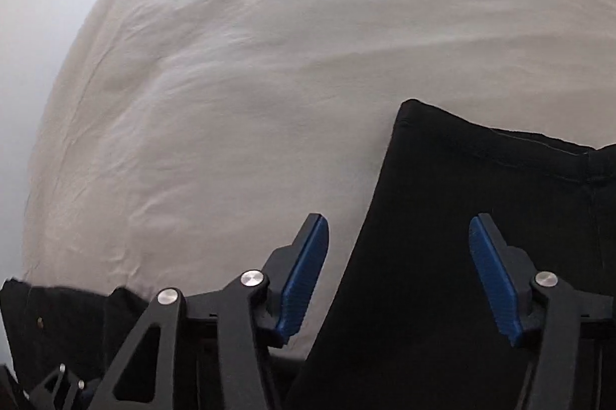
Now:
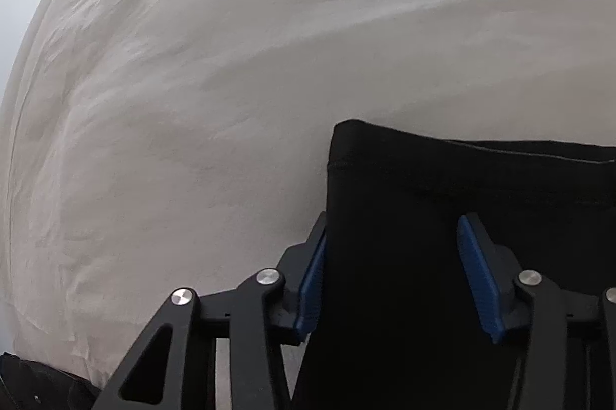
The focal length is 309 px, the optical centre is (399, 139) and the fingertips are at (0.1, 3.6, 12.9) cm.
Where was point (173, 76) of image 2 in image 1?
[274, 60]
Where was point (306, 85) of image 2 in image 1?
[379, 81]
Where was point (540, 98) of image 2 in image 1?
[536, 108]
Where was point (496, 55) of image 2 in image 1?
[508, 77]
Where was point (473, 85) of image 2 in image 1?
[490, 94]
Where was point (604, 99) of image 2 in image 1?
[586, 116]
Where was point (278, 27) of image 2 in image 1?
[359, 39]
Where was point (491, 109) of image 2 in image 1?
[501, 111]
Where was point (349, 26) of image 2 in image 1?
[410, 46]
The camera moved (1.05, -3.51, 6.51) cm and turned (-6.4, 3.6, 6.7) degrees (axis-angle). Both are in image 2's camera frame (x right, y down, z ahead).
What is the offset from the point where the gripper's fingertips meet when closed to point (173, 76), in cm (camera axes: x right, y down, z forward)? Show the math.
In image 1: (274, 60)
Lens distortion: too large to triangulate
Estimated depth ≈ 13.7 cm
Right of the camera ≈ -12.7 cm
Down from the camera ≈ -3.5 cm
Offset = (right, down, depth) - fingertips = (-12.7, -3.5, 13.7) - (0.1, 3.6, 12.9) = (-12.8, -7.1, 0.8) cm
Between the fingers? no
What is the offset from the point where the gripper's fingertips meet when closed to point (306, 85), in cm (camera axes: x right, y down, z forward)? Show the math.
In image 1: (379, 81)
Lens distortion: small
Without the rotation = (379, 81) rotated by (6.4, -3.6, -6.7) degrees = (350, 48)
Disparity in x = 350 - 306 = 44 px
Pixels from centre = 350 - 399 = -49 px
Depth = (focal length · move right - pixels from centre · move ahead) / disparity = (309 · 1.05 - (-49) · 6.51) / 44 = (324.45 - (-318.99)) / 44 = 643.44 / 44 = 14.6 cm
Right of the camera ≈ -4.6 cm
Down from the camera ≈ -2.6 cm
Offset = (right, down, depth) - fingertips = (-4.6, -2.6, 14.6) - (0.1, 3.6, 12.9) = (-4.7, -6.2, 1.7) cm
Between the fingers? no
